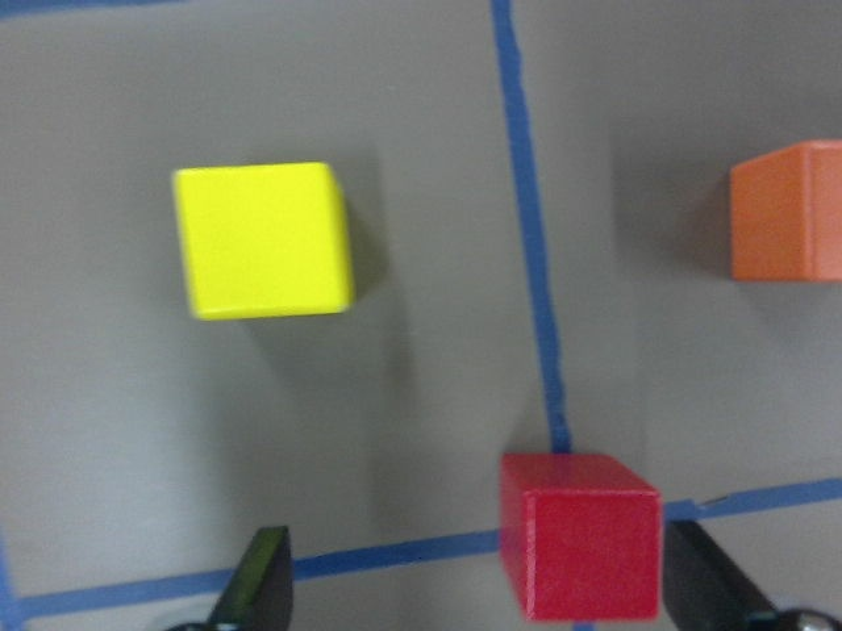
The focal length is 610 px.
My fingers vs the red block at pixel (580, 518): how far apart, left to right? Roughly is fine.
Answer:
Best guess: 4 cm right.
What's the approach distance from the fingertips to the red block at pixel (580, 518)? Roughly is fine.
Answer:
Still 5 cm.
